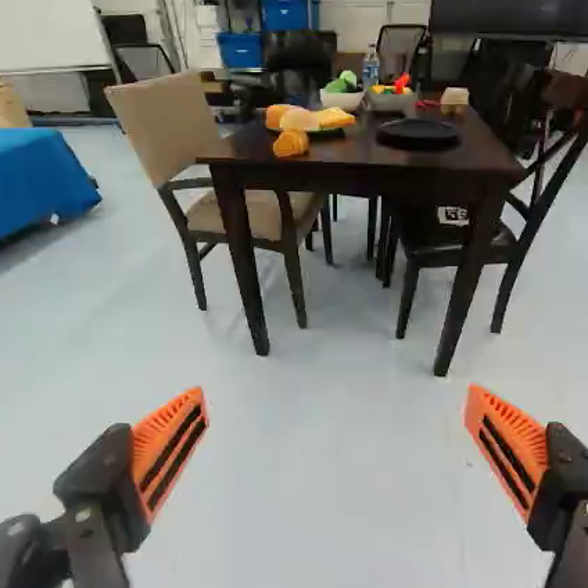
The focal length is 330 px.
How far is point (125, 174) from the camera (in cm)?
293.6
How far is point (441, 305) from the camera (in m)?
1.526
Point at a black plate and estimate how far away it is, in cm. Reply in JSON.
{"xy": [418, 133], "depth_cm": 93.7}
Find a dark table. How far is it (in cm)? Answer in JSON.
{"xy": [358, 153], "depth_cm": 84.8}
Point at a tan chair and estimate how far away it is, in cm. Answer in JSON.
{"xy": [168, 122], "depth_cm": 108.4}
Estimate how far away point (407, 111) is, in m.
1.267
